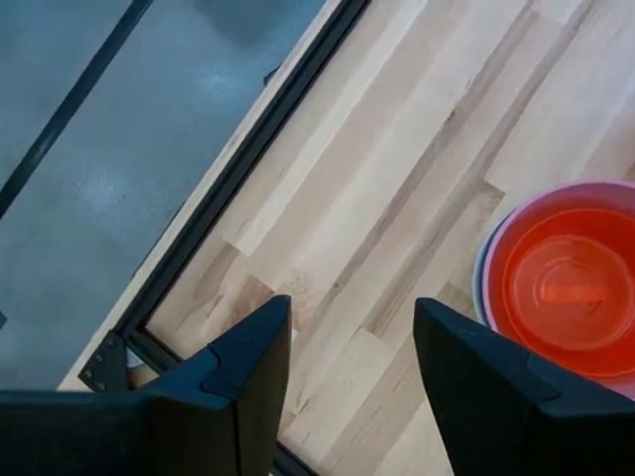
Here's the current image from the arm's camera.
<question>Depth to the red bowl at (594, 277), please.
[A] 49.7 centimeters
[B] 71.9 centimeters
[C] 104.0 centimeters
[D] 34.4 centimeters</question>
<answer>[D]</answer>
<question>camera to the spot at pixel (81, 440) distance pls
[A] 3.5 centimeters
[B] 1.7 centimeters
[C] 0.4 centimeters
[D] 0.9 centimeters</question>
<answer>[A]</answer>
<question>Find the distance between the spot at pixel (494, 422) and the red bowl at (594, 277).
[A] 33.8 centimeters
[B] 18.1 centimeters</question>
<answer>[A]</answer>
<question>Report the depth value at the spot at pixel (245, 431).
[A] 3.7 centimeters
[B] 6.2 centimeters
[C] 2.3 centimeters</question>
<answer>[B]</answer>
<question>What depth does the camera see the spot at pixel (68, 230) at?
[A] 140.5 centimeters
[B] 201.4 centimeters
[C] 288.8 centimeters
[D] 98.0 centimeters</question>
<answer>[A]</answer>
<question>Please determine how far apart the spot at pixel (573, 364) and the spot at pixel (68, 230) are.
[A] 149.4 centimeters
[B] 288.6 centimeters
[C] 1077.1 centimeters
[D] 557.6 centimeters</question>
<answer>[A]</answer>
